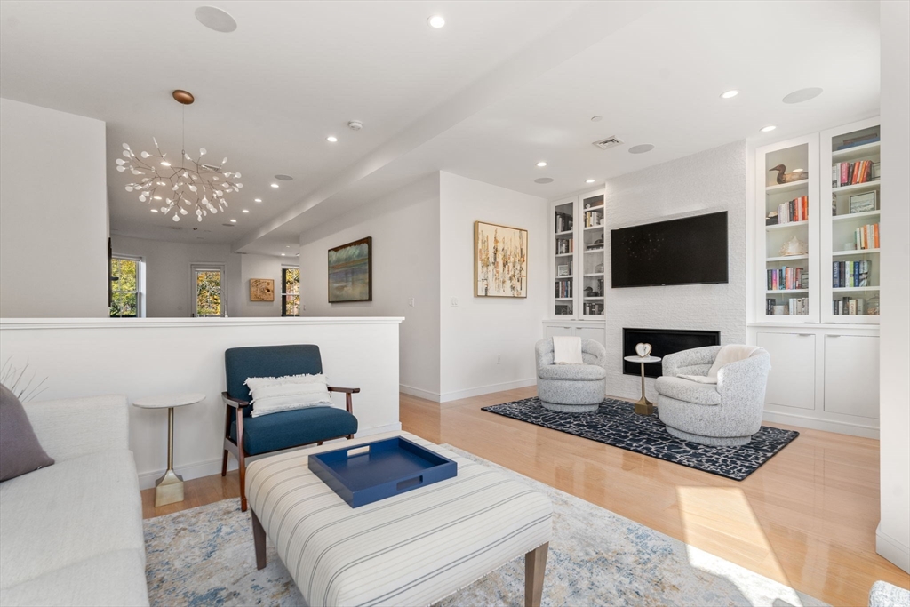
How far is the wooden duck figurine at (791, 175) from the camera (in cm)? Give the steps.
Opposite edges: (768, 169), (808, 176)
Physical size ≈ 39.5 cm
Size in the image = sqrt((808 - 768)^2 + (176 - 169)^2) = 41 px
Focal length ≈ 410 px
Distance = focal length * physical size / size in the image = 410 * 39.5 / 41 = 395.0 cm
